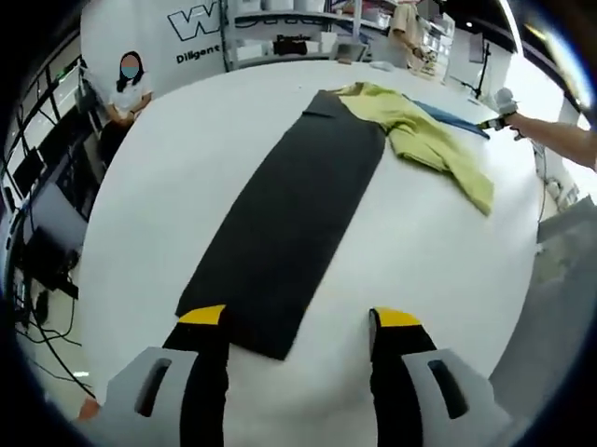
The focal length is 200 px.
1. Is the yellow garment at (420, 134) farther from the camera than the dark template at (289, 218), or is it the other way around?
The yellow garment
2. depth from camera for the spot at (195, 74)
1570 millimetres
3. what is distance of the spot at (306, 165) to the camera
207 millimetres
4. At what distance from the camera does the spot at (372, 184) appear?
194 millimetres
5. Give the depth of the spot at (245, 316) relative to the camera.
119 millimetres
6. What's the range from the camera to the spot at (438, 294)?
123 millimetres
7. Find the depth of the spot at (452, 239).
153 millimetres
